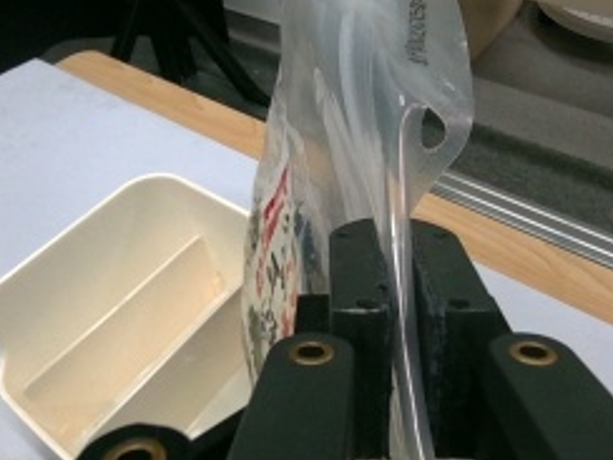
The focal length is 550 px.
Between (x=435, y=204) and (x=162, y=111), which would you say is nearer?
(x=435, y=204)

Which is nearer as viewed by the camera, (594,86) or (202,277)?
(202,277)

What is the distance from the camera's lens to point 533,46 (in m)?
1.64

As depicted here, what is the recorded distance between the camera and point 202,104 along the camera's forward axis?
0.56m

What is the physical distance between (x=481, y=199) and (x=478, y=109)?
1.215ft

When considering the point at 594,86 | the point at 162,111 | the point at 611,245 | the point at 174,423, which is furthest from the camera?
the point at 594,86

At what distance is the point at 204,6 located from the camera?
1507 millimetres

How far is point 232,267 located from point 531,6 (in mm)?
1842

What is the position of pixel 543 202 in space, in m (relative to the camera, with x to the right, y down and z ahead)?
(0.547, -0.064, 1.221)

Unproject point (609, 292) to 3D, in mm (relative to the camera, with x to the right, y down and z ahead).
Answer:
(215, 44, 372)

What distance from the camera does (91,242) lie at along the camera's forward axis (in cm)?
31.8

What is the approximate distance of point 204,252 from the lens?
34.1 centimetres

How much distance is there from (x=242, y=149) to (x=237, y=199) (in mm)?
77

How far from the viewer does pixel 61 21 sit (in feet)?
5.17

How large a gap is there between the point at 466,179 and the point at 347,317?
1.24 m

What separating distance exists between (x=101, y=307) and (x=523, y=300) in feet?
0.88

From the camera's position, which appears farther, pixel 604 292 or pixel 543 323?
pixel 604 292

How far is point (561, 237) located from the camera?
1.13 m

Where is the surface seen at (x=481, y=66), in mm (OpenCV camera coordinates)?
(523, -488, 1597)

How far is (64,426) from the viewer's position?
30.1 centimetres

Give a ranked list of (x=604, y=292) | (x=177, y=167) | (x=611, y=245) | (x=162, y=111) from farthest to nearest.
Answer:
(x=611, y=245) → (x=162, y=111) → (x=177, y=167) → (x=604, y=292)

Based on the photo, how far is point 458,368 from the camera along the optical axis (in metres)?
0.08

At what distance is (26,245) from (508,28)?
5.559ft
